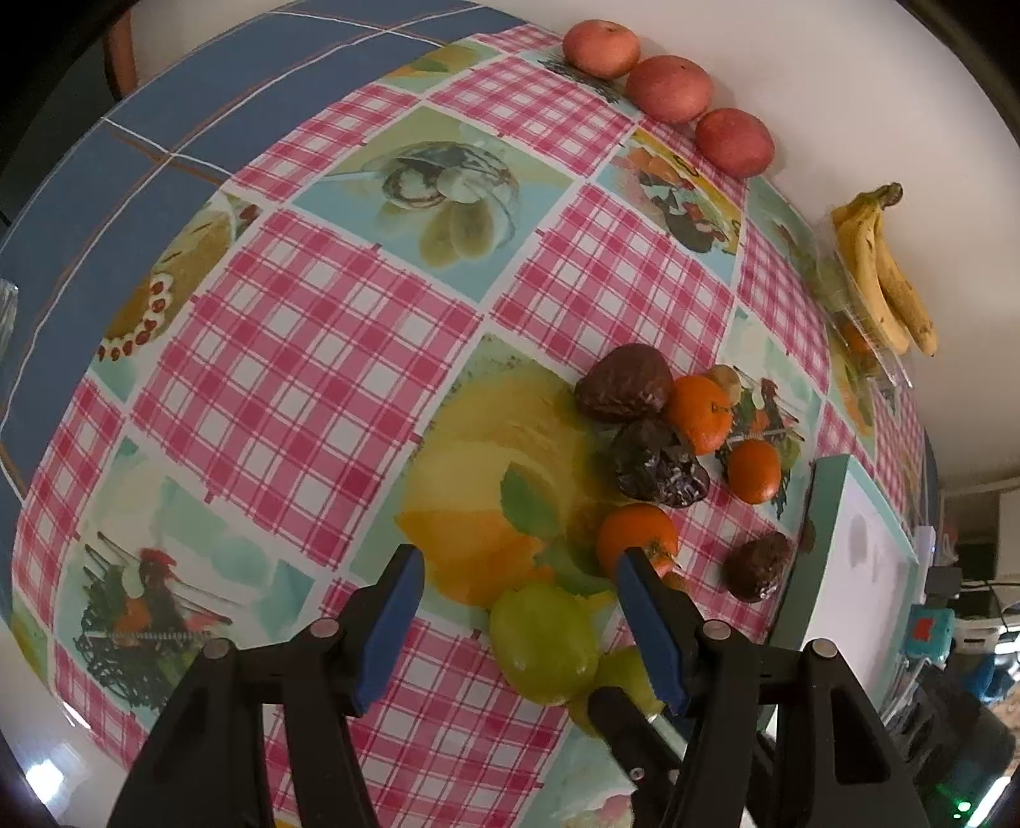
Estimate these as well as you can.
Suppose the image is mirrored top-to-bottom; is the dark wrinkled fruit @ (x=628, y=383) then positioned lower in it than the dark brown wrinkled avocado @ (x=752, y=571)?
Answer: yes
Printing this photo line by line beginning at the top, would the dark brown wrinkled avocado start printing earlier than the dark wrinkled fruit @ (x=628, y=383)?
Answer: no
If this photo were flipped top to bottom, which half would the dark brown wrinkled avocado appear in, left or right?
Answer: right
